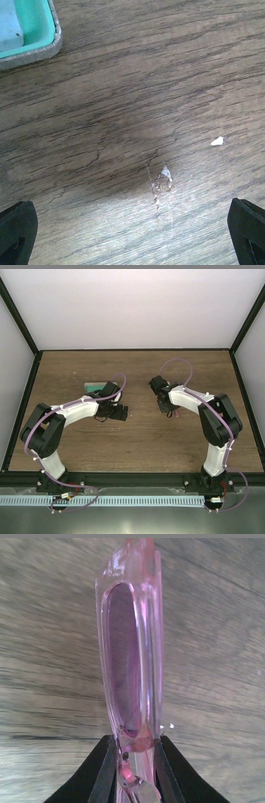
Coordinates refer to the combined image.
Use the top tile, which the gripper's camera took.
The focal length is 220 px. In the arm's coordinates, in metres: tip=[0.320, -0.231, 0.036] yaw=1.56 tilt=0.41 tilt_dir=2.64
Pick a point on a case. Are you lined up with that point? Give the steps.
Case: pixel (36, 54)
Going straight down, the gripper lands at: (122, 192)
Gap right in the image ≈ -0.040 m
Gap up in the image ≈ 0.071 m
Image right, in the arm's axes = (cos(yaw), sin(yaw)) = (cos(1.56), sin(1.56)) = (0.011, 1.000)
Image up, in the arm's axes = (-sin(yaw), cos(yaw)) = (-1.000, 0.011)
Move = gap right × image right + gap up × image up = -0.040 × (0.011, 1.000) + 0.071 × (-1.000, 0.011) = (-0.071, -0.039) m
Target = tip + move = (0.320, -0.231) + (-0.071, -0.039) = (0.249, -0.270) m
Length of the move = √((-0.071)² + (-0.039)²) = 0.081 m
Lined up (within 0.02 m)? 0.081 ≥ 0.02, so no
